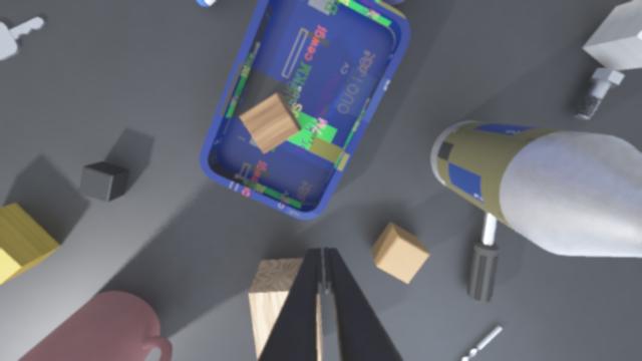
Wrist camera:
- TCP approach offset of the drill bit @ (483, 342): 14.6 centimetres
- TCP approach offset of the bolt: 13.5 centimetres
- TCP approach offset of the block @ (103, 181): 13.4 centimetres
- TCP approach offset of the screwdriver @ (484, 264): 13.0 centimetres
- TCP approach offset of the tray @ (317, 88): 15.2 centimetres
